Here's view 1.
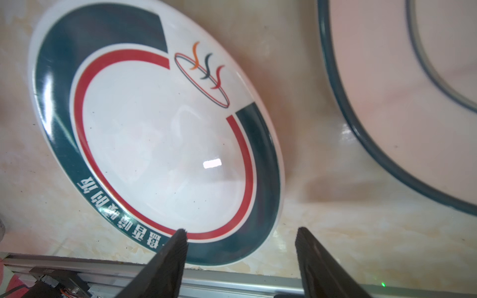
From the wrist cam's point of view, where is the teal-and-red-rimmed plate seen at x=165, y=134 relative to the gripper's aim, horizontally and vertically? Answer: 0.047 m to the left and 0.044 m up
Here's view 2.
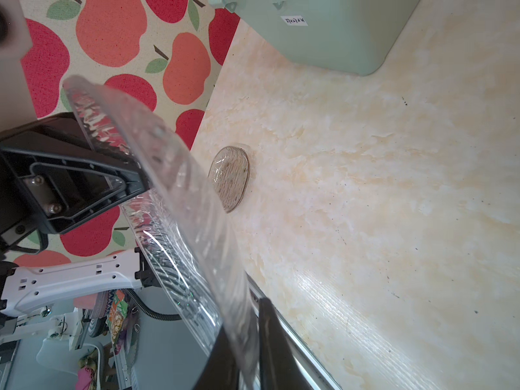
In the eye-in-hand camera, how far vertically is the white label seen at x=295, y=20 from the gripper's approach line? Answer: 0.138 m up
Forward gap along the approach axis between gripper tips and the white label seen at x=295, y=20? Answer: 0.273 m
